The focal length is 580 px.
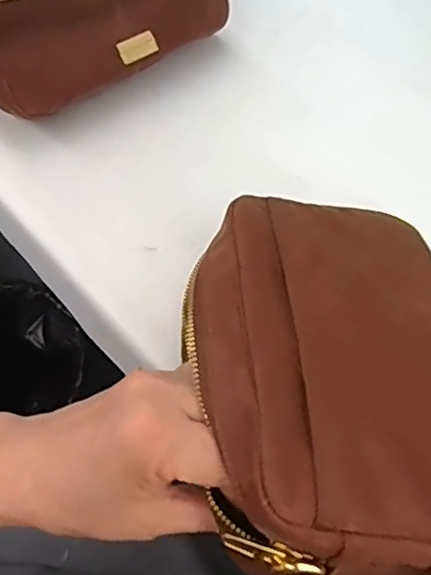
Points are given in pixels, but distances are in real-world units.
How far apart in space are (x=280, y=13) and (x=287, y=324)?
0.312m

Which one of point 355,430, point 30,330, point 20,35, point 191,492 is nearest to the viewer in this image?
point 355,430

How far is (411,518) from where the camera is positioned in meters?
0.235

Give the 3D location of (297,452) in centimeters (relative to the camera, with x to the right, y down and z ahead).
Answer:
(3.0, 6.0, 22.8)

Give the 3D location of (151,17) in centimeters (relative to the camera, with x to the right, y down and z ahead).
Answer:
(-4.3, -18.5, 38.1)

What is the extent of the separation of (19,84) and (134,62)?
0.266ft

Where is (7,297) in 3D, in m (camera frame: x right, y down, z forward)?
(-0.322, 0.015, 0.885)

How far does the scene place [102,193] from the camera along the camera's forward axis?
40.4 cm

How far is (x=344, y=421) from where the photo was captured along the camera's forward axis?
24.4cm

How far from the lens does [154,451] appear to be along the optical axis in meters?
0.235

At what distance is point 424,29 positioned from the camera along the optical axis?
0.504 m

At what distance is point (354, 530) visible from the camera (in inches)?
9.01

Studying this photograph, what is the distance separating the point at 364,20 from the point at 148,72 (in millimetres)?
209

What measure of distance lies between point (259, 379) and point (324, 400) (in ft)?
0.090

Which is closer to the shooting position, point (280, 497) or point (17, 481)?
point (280, 497)

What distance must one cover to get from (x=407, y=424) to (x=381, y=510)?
0.122 feet

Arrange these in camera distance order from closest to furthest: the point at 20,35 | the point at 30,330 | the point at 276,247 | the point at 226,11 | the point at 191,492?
the point at 191,492, the point at 276,247, the point at 20,35, the point at 226,11, the point at 30,330

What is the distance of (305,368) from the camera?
9.97 inches

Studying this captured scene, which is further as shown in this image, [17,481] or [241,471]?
[17,481]

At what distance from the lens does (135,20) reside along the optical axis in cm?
37.6

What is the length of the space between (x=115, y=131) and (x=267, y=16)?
166 millimetres

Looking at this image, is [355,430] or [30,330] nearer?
[355,430]

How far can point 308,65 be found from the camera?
0.460 meters
